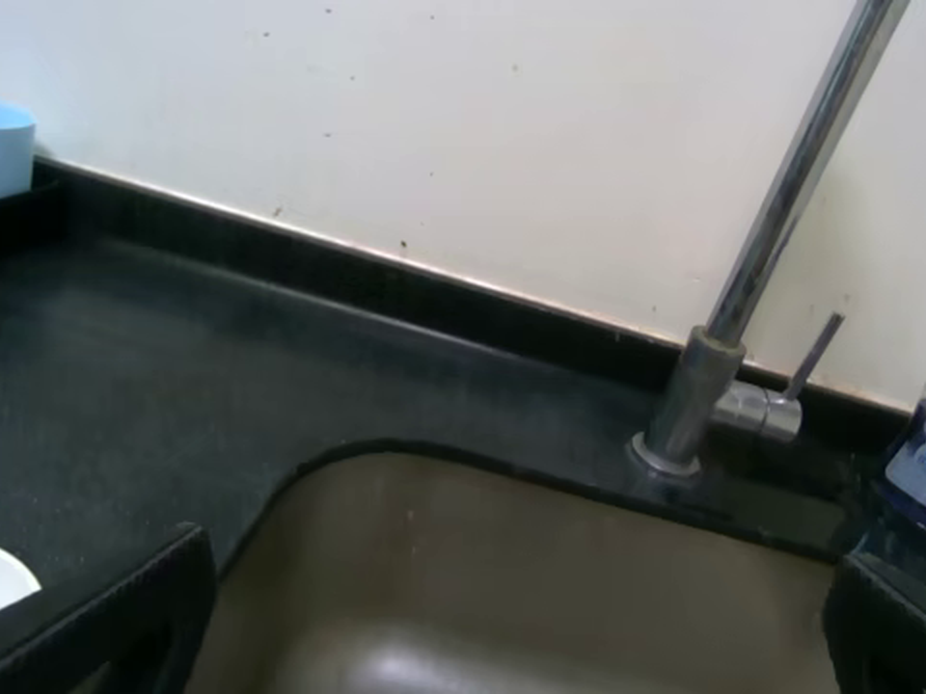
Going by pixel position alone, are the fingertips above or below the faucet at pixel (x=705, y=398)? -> below
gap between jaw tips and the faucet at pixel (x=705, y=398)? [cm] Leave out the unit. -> 34.8
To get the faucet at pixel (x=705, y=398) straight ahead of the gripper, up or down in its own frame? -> down
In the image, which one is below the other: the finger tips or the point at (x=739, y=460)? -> the finger tips
